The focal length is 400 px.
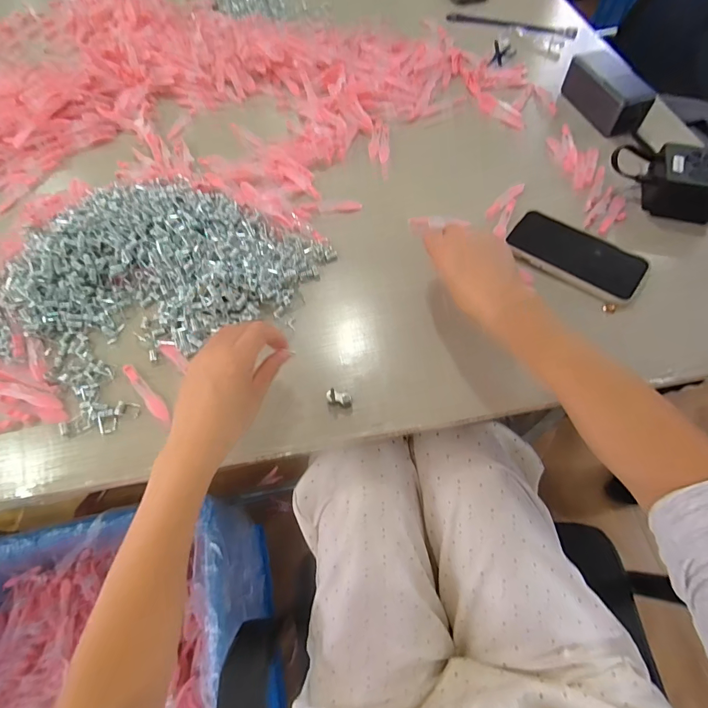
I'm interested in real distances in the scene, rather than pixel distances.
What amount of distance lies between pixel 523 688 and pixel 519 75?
0.77 meters

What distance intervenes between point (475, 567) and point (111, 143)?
747 mm

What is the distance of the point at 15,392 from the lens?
0.40 metres

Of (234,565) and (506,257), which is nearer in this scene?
(506,257)

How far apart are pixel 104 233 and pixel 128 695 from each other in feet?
1.42

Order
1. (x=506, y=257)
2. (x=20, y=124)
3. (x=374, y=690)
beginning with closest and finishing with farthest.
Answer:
(x=506, y=257)
(x=374, y=690)
(x=20, y=124)

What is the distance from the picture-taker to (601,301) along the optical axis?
1.379 feet

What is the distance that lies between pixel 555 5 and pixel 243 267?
72.1 centimetres

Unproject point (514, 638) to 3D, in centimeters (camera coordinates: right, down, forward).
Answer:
(15.7, 27.9, 39.5)

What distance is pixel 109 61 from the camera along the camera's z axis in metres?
0.64

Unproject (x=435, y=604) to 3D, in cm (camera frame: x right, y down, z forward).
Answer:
(9.0, 27.9, 44.9)

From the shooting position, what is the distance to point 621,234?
1.545 feet

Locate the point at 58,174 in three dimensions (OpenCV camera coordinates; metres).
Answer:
(-0.429, -0.260, 0.585)

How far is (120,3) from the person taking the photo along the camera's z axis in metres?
0.72

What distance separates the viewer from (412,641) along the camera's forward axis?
403 millimetres

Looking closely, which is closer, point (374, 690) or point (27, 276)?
point (374, 690)

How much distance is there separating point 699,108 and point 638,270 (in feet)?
1.49

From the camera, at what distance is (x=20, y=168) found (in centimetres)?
57.5

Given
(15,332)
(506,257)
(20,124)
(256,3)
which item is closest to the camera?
(506,257)

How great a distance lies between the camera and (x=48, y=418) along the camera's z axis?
0.40 meters

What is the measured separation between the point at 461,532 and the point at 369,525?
94 mm

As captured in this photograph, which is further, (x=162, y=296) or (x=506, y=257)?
(x=162, y=296)

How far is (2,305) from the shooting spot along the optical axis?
0.45 m
